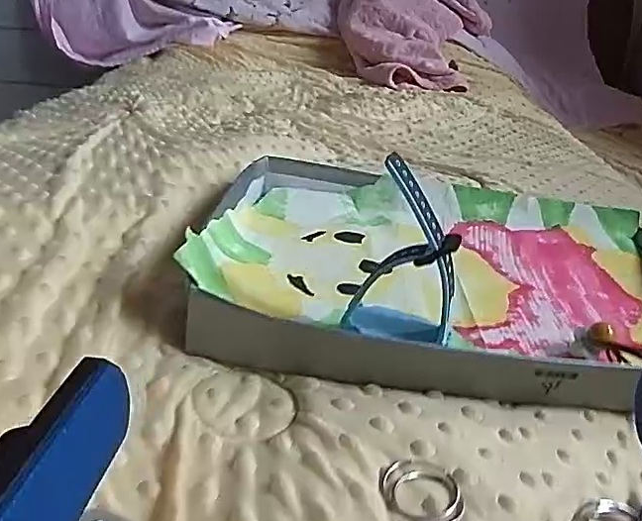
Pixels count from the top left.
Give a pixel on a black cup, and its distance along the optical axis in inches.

I can't answer that: there isn't a black cup in the photo.

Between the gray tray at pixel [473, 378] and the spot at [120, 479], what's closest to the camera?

the spot at [120, 479]

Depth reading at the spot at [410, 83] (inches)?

43.4 inches

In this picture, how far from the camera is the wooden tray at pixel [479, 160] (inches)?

This photo doesn't show any wooden tray.

